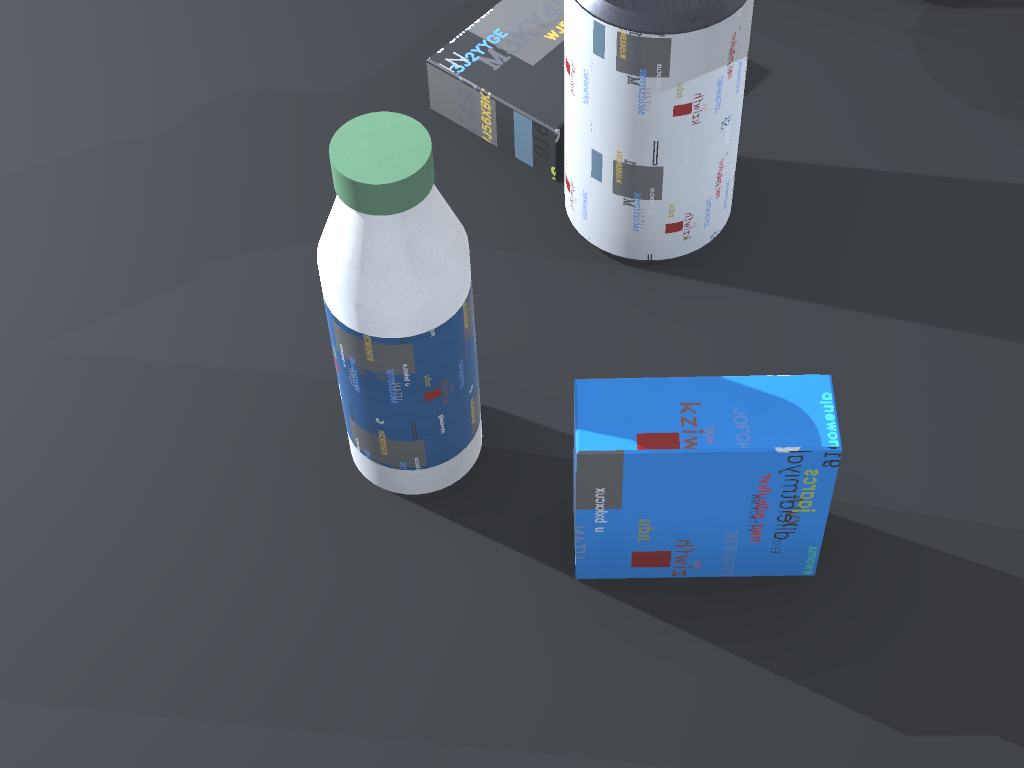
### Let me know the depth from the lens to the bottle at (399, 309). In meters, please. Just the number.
0.514

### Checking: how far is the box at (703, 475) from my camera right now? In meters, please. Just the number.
0.521

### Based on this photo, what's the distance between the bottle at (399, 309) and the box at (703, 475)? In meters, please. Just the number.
0.106

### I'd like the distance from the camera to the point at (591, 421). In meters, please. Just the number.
0.518

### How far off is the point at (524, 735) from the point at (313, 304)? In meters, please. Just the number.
0.198

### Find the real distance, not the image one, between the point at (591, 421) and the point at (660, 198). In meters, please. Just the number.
0.135

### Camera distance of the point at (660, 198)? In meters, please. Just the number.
0.623

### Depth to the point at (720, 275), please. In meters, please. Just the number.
0.651

